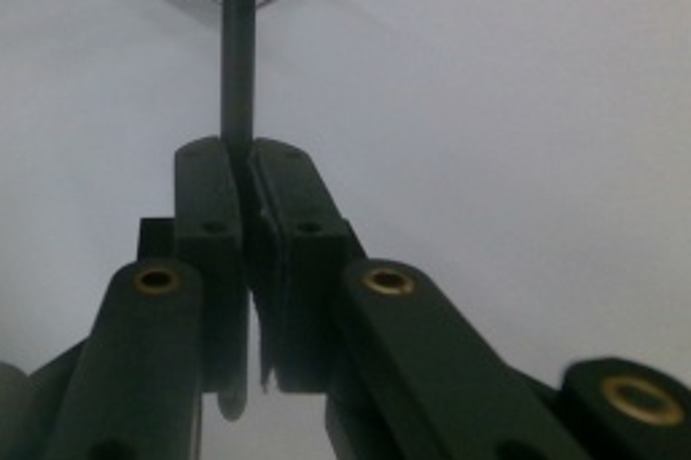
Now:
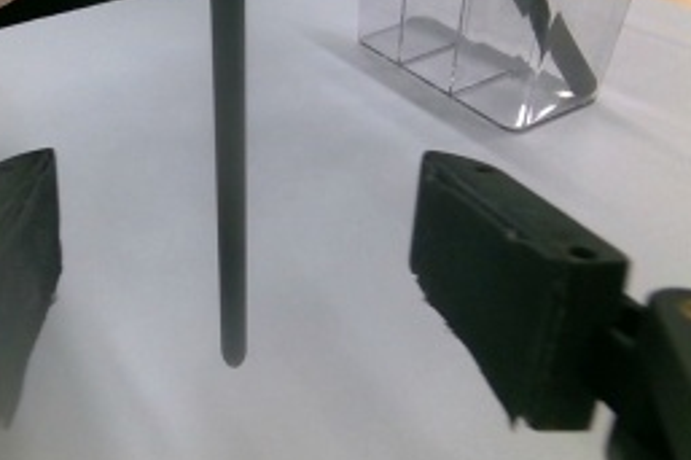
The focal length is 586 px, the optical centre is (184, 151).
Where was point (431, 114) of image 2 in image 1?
[174, 6]
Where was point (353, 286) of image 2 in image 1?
[72, 171]
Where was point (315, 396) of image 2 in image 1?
[19, 270]
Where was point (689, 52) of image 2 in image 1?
out of view
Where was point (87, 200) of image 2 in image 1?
out of view
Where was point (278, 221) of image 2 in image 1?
[16, 123]
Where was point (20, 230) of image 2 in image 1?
on the gripper
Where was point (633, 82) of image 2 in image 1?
out of view
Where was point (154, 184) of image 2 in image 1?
out of view
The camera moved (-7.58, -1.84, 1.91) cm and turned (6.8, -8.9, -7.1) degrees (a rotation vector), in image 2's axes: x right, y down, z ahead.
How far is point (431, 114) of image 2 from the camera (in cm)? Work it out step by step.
Same point in image 1: (174, 6)
Lens distortion: small
Without the rotation = (174, 6) rotated by (-6.8, 8.9, 7.1) degrees = (278, 82)
Parallax in x = 278 - 431 = -153 px
Pixels from centre = 278 - 184 = 94 px
Depth = (focal length * move right - pixels from centre * move ahead) / parallax = (586 * (-7.58) - 94 * 1.91) / (-153) = (-4441.88 - 179.54) / (-153) = -4621.42 / (-153) = 30.2 cm
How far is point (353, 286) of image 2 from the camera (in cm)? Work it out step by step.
Same point in image 1: (72, 171)
Lens distortion: small
Without the rotation = (72, 171) rotated by (-6.8, 8.9, 7.1) degrees = (158, 232)
Parallax in x = 158 - 353 = -195 px
Pixels from centre = 158 - 184 = -26 px
Depth = (focal length * move right - pixels from centre * move ahead) / parallax = (586 * (-7.58) - (-26) * 1.91) / (-195) = (-4441.88 - (-49.66)) / (-195) = -4392.22 / (-195) = 22.5 cm
